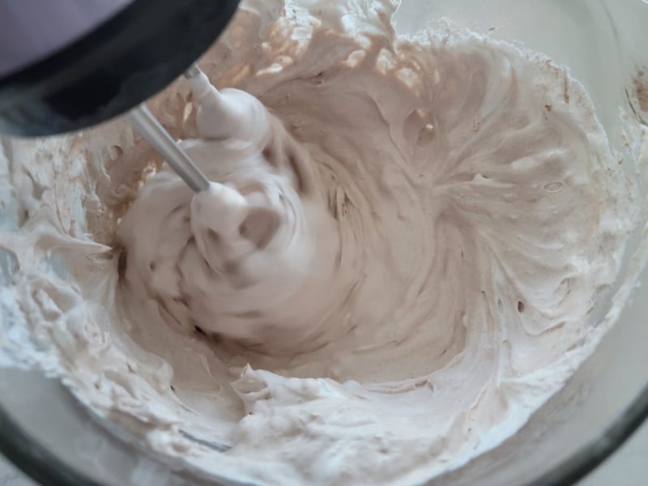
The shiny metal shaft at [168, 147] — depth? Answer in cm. 35.9 cm
